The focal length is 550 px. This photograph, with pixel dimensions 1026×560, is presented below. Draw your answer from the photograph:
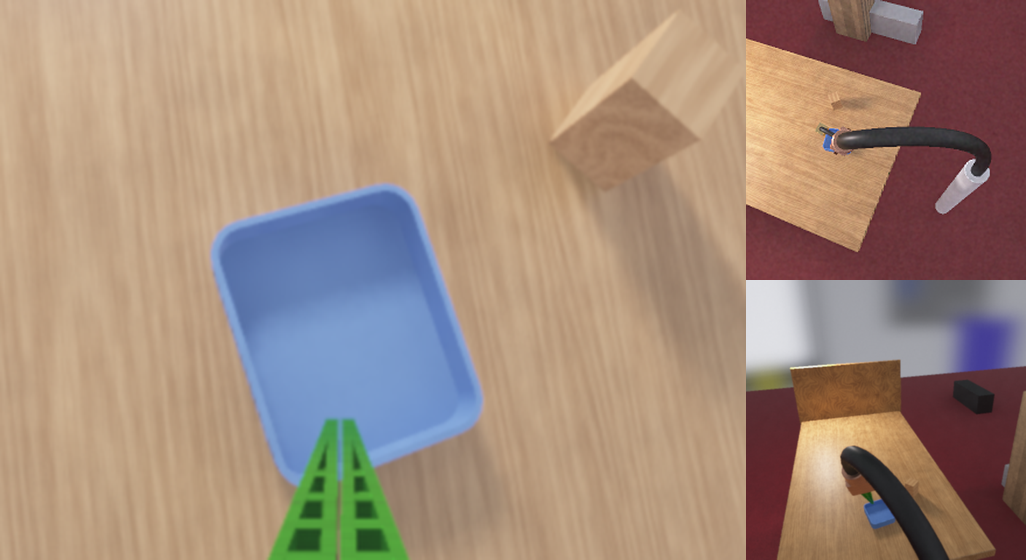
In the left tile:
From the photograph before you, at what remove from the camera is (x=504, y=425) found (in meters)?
0.248

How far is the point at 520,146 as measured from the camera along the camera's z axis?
0.281 metres

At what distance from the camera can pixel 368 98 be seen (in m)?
0.264

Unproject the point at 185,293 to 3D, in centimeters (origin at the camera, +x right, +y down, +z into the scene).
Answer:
(-7.9, 0.7, 22.3)

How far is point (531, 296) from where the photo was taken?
265mm

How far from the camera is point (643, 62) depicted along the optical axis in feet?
0.769

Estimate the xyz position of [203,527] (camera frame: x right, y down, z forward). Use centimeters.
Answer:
(-6.8, 9.9, 20.6)

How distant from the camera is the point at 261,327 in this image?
22.6 centimetres

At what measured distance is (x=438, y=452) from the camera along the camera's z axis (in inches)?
9.34

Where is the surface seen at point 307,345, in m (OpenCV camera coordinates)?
(-0.029, 0.029, 0.229)

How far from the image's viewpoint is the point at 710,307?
29.1 cm

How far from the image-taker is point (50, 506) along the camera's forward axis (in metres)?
0.193
